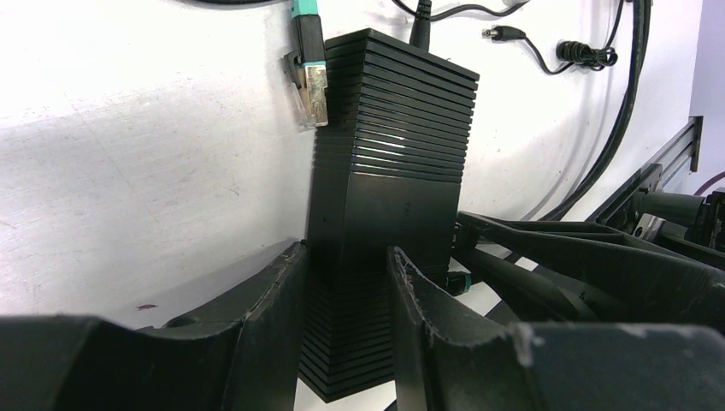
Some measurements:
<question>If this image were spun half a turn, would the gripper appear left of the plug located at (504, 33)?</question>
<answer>no</answer>
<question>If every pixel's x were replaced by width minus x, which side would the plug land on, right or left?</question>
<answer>left</answer>
